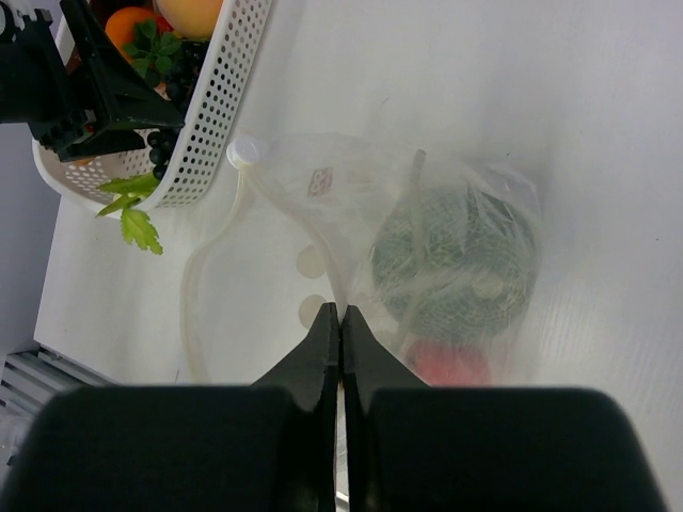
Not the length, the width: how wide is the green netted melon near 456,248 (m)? Somewhere near 0.14 metres.
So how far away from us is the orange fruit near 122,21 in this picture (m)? Its depth is about 0.46 metres.
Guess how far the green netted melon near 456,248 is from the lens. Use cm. About 38 centimetres.
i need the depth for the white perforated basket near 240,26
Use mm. The depth is 423 millimetres.
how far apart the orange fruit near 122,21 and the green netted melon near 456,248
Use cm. That's roughly 44 centimetres.
